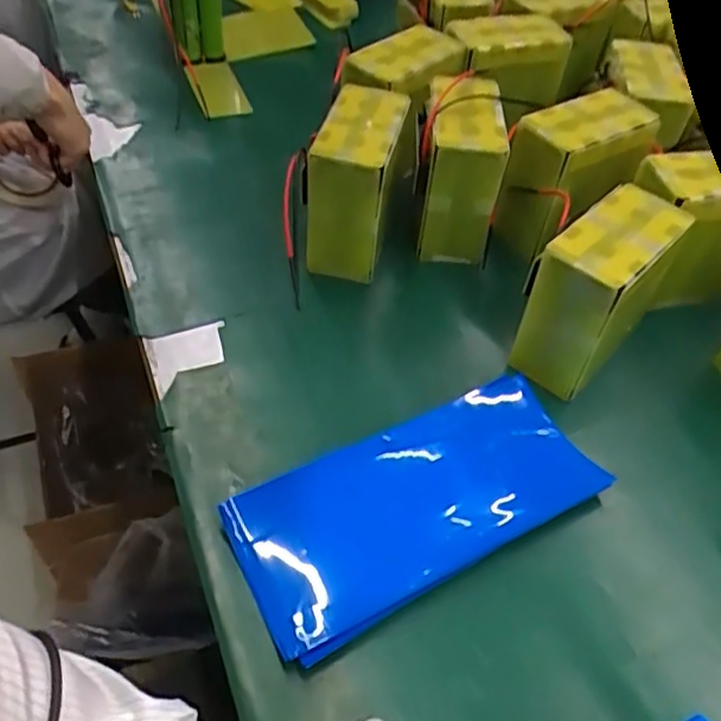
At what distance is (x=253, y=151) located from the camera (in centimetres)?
89.5

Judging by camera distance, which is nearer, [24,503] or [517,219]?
[517,219]

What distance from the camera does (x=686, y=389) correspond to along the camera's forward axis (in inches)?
26.61

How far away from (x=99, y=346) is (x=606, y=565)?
830 millimetres

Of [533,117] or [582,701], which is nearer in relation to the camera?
[582,701]

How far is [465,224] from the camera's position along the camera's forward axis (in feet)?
2.326

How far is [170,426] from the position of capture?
58.4 centimetres

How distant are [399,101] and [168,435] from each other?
39.6 centimetres

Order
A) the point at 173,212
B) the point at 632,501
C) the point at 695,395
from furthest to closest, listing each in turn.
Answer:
the point at 173,212 > the point at 695,395 > the point at 632,501

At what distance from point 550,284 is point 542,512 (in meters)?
0.188

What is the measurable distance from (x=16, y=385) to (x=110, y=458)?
0.667ft

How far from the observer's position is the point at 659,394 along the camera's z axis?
0.665 meters

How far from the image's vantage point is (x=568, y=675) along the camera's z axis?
18.30 inches

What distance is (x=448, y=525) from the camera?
514 mm

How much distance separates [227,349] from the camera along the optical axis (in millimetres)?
666

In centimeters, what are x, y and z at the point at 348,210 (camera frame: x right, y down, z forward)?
(-1.2, -14.4, 64.9)

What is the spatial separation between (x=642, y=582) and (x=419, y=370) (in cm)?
30.6

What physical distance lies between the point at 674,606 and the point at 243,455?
0.358 metres

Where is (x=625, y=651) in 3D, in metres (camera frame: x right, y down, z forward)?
(0.189, 0.208, 0.482)

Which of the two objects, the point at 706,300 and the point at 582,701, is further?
the point at 706,300

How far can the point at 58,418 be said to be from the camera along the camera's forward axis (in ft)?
3.545

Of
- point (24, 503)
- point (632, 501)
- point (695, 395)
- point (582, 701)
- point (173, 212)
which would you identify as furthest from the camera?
point (24, 503)

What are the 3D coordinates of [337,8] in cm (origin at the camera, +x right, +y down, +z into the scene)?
(-3.9, -59.4, 114.2)
